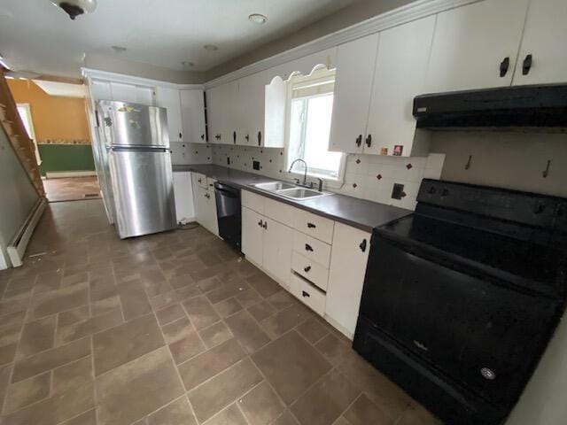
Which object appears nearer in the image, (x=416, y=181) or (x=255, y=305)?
(x=416, y=181)

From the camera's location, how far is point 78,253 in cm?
275

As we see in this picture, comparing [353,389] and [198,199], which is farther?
[198,199]

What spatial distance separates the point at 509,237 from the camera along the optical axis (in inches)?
50.8

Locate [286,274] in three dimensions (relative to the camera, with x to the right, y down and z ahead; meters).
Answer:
(0.03, 0.57, 2.15)

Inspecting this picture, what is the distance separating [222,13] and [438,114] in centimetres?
195

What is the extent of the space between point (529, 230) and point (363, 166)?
3.63 feet

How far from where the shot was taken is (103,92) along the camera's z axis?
318 cm

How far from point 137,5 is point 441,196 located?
282 cm

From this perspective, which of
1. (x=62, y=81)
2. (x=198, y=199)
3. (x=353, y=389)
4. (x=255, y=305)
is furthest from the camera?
(x=62, y=81)

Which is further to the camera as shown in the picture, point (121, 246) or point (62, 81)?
point (62, 81)

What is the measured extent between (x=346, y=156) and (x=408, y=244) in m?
1.12

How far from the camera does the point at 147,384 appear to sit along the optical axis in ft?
4.40

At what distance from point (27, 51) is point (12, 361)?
4.02m

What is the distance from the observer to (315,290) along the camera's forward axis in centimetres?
188

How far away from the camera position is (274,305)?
2.02m

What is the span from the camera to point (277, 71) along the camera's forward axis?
2.31 meters

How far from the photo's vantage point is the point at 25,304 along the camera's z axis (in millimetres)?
1916

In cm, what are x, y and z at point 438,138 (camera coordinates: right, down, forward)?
(106, -51, 159)

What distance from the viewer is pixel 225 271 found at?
8.20 ft

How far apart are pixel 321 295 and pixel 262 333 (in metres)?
0.53

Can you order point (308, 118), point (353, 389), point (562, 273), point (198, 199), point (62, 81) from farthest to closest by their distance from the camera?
point (62, 81)
point (198, 199)
point (308, 118)
point (353, 389)
point (562, 273)

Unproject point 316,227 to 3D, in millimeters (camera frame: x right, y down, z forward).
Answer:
(252, 118, 1761)
